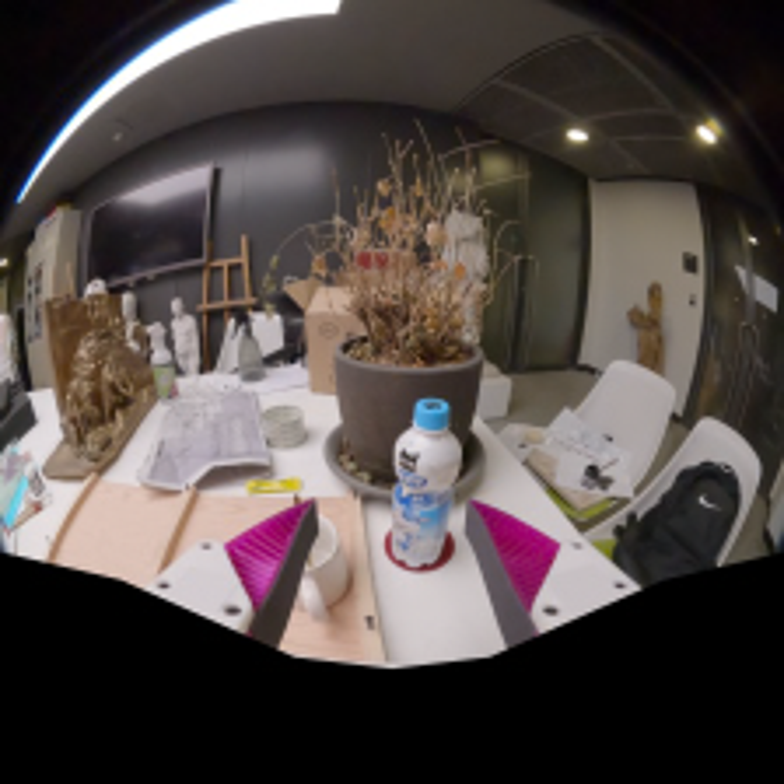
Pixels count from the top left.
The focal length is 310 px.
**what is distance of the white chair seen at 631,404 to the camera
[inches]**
36.5 inches

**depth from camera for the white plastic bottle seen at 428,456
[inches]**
10.2 inches

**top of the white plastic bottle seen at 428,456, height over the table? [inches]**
8.1 inches

